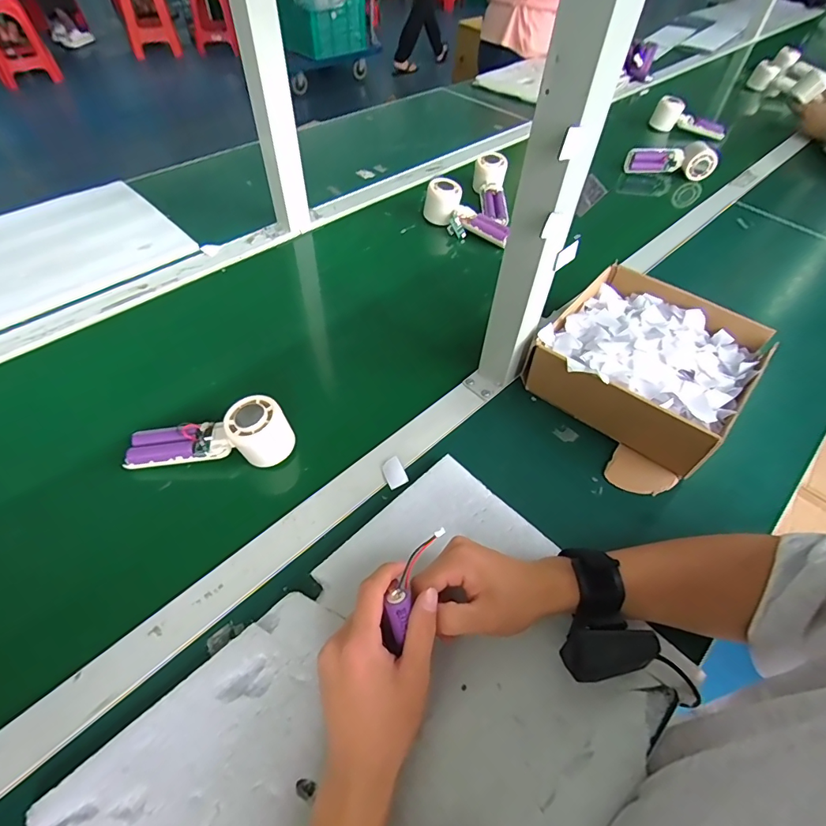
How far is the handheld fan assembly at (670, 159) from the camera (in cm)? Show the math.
Endpoints: (624, 162), (718, 161)
Real span: about 19.4 cm
Span in pixels = sqrt((718 - 624)^2 + (162 - 161)^2) = 94 px
Focal length: about 450 px
Depth = focal length * real span / span in pixels = 450 * 19.4 / 94 = 92.9 cm
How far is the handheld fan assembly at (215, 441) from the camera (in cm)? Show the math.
Endpoints: (131, 437), (294, 434)
Real span: about 16.7 cm
Span in pixels = sqrt((294 - 131)^2 + (437 - 434)^2) = 163 px
Depth = focal length * real span / span in pixels = 450 * 16.7 / 163 = 46.1 cm
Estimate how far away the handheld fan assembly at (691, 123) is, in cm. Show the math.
Endpoints: (652, 112), (726, 130)
Real span: about 17.7 cm
Span in pixels = sqrt((726 - 652)^2 + (130 - 112)^2) = 76 px
Depth = focal length * real span / span in pixels = 450 * 17.7 / 76 = 104.8 cm
